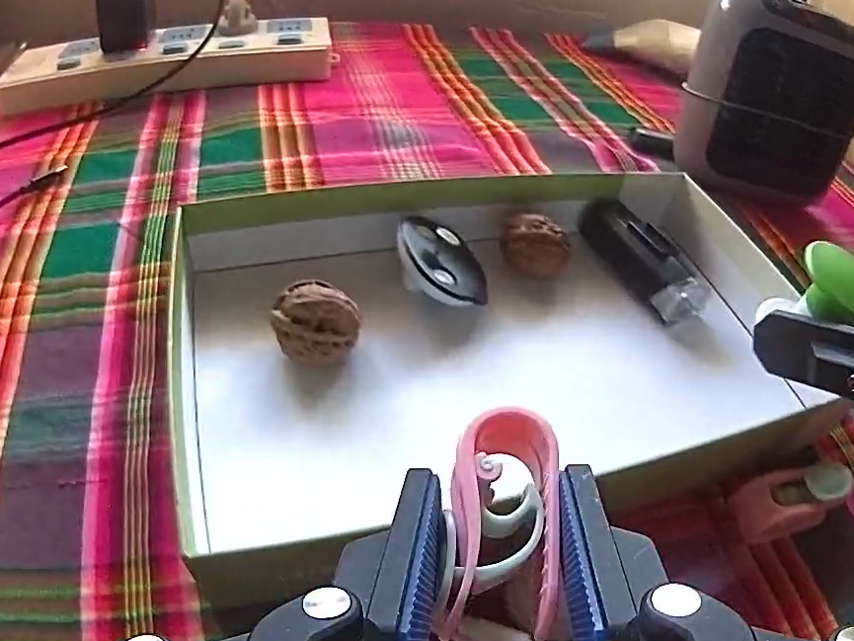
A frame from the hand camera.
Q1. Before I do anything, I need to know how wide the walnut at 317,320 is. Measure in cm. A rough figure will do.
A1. 3 cm

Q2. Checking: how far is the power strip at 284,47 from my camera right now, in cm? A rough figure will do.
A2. 36 cm

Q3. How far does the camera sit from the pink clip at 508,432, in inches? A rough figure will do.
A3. 5 in

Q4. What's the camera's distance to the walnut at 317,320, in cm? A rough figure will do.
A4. 20 cm

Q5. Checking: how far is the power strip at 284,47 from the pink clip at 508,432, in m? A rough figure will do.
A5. 0.35 m

